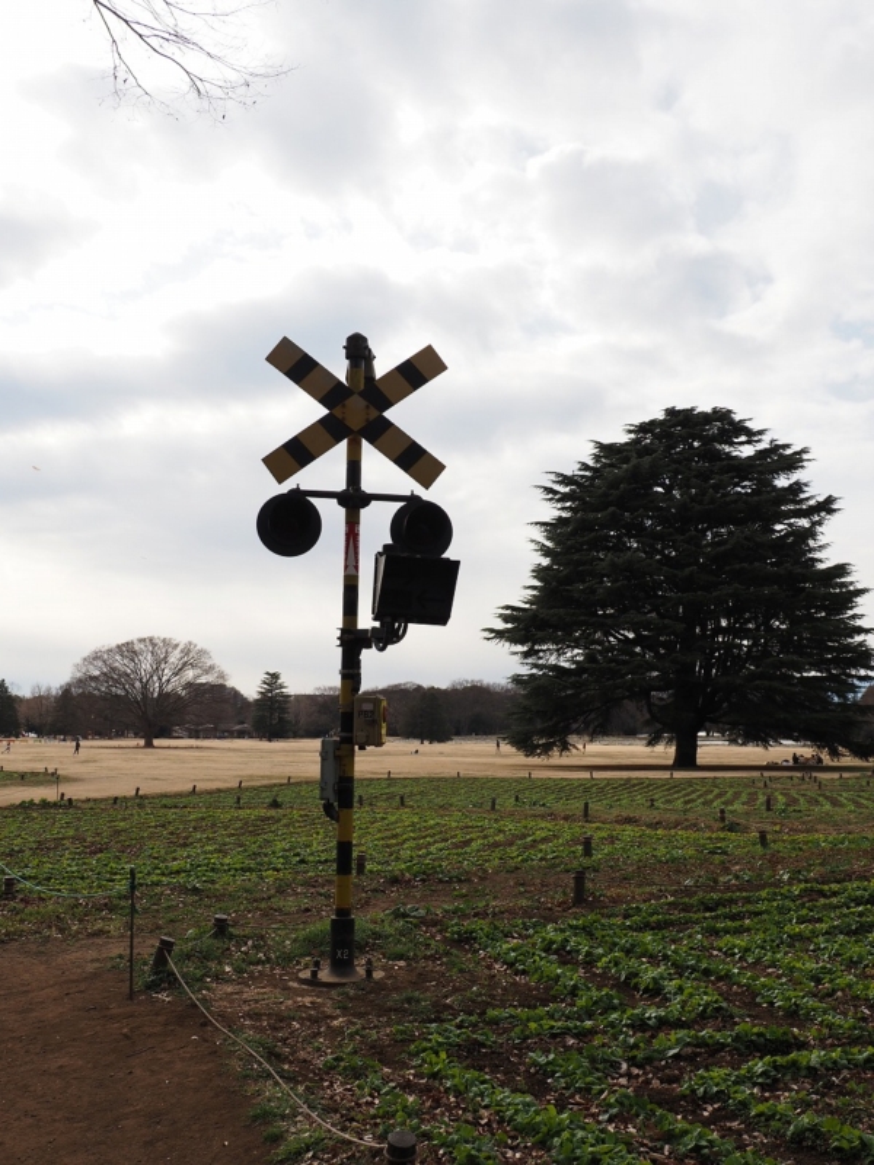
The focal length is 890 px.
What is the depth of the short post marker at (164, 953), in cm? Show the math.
Edge pixels: (167, 936), (155, 975)
True span parallel to the image plane ≈ 36.0 cm
Apparent span = √((167 - 155)² + (975 - 936)²) = 41 px
Distance from the camera = focal length · true span / apparent span = 890 · 36.0 / 41 = 781.5 cm
